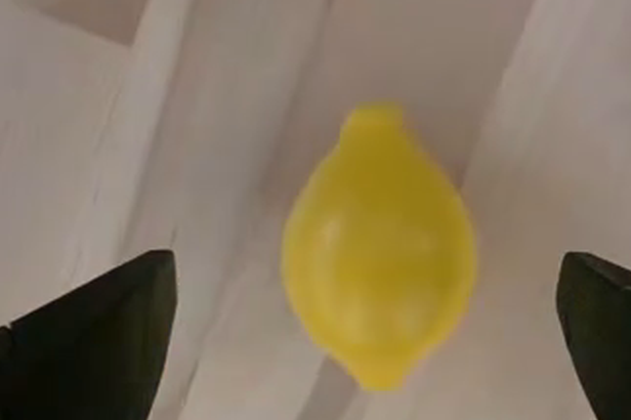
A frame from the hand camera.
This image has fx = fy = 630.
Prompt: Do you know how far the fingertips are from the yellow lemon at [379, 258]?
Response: 0.016 m

